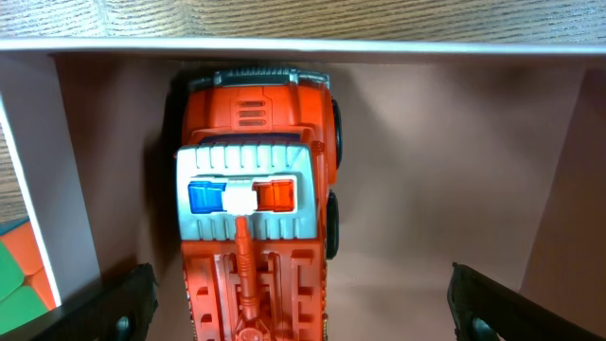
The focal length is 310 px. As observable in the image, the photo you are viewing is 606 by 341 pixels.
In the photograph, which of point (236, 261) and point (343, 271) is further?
point (343, 271)

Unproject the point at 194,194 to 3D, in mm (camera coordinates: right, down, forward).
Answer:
(-30, 6, 84)

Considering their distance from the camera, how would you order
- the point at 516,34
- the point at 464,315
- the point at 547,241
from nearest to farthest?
the point at 464,315
the point at 516,34
the point at 547,241

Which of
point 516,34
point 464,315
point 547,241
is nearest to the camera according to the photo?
point 464,315

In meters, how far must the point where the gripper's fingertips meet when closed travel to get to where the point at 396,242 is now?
0.091

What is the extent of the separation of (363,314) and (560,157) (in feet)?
0.448

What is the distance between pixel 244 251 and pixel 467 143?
0.124 meters

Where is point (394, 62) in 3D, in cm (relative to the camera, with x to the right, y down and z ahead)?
(4.1, -4.9, 13.7)

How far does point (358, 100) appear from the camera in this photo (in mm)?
146

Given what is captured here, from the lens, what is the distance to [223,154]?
0.084 metres

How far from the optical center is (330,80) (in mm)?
142

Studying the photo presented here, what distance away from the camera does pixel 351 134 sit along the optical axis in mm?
151

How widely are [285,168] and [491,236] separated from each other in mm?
142

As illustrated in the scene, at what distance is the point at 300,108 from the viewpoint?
97 millimetres

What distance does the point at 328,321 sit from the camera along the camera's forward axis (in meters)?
0.188

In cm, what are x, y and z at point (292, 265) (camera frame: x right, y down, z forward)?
(-0.3, 2.7, 8.9)

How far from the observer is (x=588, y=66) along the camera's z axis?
5.42 inches

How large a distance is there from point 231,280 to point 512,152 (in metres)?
0.147

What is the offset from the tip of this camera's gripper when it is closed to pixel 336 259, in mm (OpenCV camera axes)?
(20, 16, 78)

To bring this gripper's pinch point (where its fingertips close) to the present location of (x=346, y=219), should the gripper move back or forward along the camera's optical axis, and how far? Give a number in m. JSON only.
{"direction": "forward", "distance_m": 0.070}

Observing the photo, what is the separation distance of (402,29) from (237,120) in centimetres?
9.1

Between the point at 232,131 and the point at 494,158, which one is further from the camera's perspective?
the point at 494,158

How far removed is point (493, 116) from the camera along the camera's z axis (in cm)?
14.8

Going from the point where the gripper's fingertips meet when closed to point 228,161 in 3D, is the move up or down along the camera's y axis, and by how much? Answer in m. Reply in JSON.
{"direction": "up", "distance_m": 0.036}

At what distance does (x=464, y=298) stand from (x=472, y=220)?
92 millimetres

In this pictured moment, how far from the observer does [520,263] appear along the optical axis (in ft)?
0.569
